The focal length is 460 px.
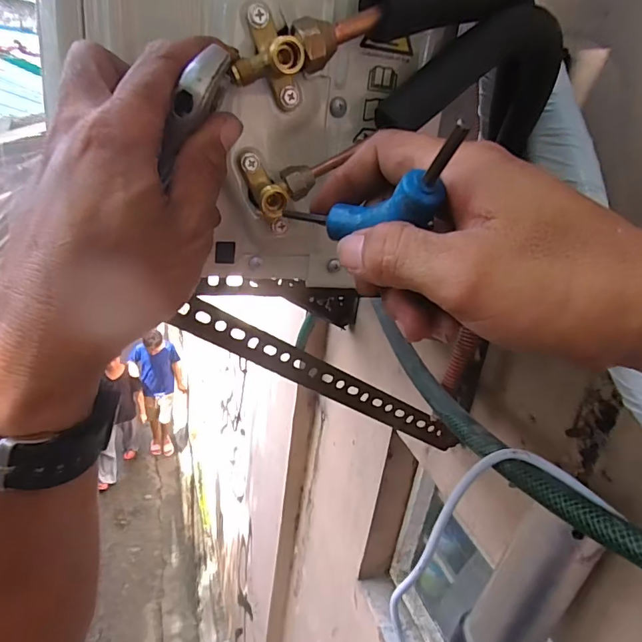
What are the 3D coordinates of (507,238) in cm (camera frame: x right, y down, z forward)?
(6.1, -2.7, 14.9)

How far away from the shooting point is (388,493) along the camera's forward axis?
0.84 metres

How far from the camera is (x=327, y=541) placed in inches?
43.24

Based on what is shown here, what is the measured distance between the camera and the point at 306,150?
276mm

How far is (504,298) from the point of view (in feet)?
0.48

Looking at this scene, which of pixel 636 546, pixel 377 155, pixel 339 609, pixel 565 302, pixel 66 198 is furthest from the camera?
pixel 339 609

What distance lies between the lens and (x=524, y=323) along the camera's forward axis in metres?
0.15

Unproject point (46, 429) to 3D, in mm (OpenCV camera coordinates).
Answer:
(-107, 42, 177)

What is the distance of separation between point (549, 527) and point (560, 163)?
0.31 m

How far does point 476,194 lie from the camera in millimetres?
161

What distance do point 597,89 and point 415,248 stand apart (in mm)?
382

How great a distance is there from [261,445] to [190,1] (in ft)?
4.53

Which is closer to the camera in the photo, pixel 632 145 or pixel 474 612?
pixel 632 145

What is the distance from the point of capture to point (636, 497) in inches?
14.91

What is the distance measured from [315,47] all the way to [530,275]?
15.3 centimetres

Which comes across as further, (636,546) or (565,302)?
(636,546)

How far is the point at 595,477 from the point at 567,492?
0.10 m

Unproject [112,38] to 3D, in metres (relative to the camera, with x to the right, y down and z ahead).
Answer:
(-0.099, -0.133, 0.215)

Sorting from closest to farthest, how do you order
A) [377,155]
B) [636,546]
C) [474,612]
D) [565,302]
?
[565,302], [377,155], [636,546], [474,612]

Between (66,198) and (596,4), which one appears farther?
(596,4)

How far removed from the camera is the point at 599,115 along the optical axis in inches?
16.21

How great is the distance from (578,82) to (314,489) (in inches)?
40.37

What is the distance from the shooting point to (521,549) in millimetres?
421
